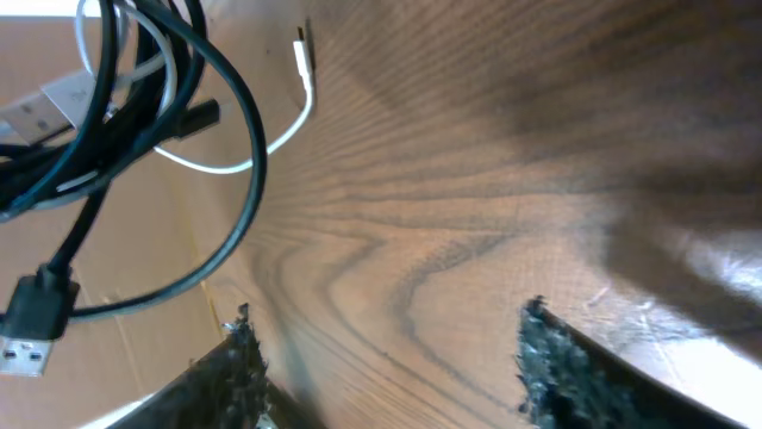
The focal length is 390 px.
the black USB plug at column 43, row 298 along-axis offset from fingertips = 2 cm.
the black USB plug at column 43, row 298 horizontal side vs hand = Left.
